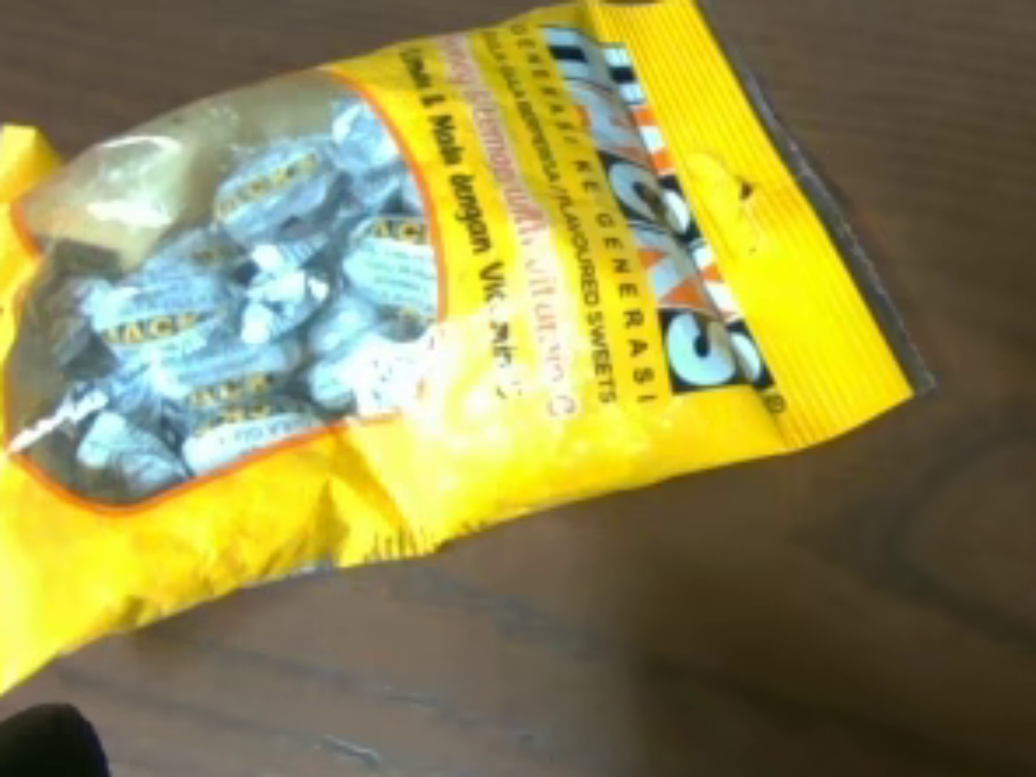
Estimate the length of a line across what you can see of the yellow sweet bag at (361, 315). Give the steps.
True size ≈ 8.7 cm
Edges: (288, 79), (433, 543)
Size in the image = √((433 − 288)² + (543 − 79)²) = 486 px
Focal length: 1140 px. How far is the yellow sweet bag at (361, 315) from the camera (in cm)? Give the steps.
Distance from the camera = focal length × true size / size in the image = 1140 × 8.7 / 486 = 20.4 cm
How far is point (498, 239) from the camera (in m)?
0.190
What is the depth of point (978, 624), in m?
0.199
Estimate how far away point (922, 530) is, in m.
0.206
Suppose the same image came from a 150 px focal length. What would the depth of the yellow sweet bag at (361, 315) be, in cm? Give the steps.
Distance from the camera = focal length × true size / size in the image = 150 × 8.7 / 486 = 2.7 cm
